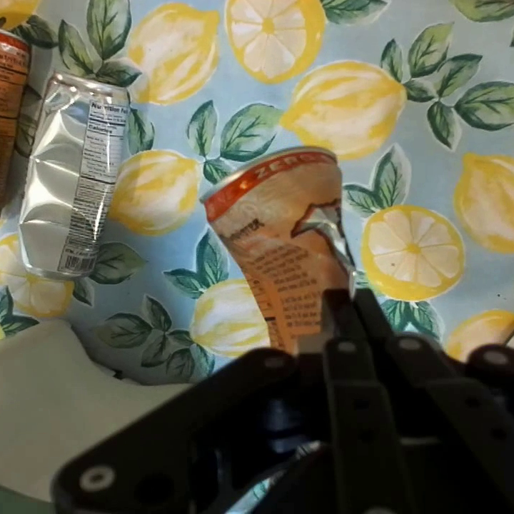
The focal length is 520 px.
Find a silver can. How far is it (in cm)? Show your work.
Position in the image: (74, 159)
Endpoints: (48, 277), (93, 80)
Span in pixels = sqrt((93 - 48)^2 + (277 - 80)^2) = 202 px
Real span ≈ 15.3 cm
Depth = focal length * real span / span in pixels = 520 * 15.3 / 202 = 39.4 cm
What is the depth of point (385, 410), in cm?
9.5
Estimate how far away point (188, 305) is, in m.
0.45
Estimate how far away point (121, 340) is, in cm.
46.9
